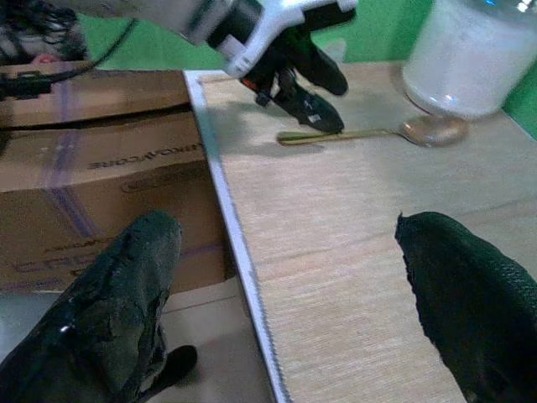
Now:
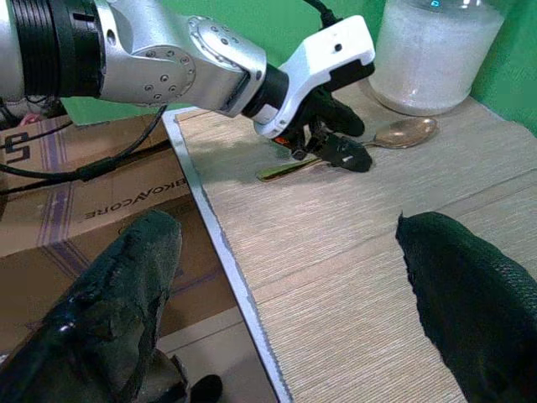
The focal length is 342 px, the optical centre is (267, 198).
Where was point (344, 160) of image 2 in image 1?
moved
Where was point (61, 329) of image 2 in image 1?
on the gripper
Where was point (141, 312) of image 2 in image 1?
on the gripper
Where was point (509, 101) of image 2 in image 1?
out of view
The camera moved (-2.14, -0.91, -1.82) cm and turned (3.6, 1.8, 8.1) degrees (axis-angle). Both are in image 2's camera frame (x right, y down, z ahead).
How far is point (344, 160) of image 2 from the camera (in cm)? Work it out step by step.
In image 1: it moved, so can't triangulate
Depth ≈ 34.0 cm
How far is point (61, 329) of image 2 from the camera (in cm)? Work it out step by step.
In image 1: it moves with the camera, so can't triangulate
Depth ≈ 5.6 cm
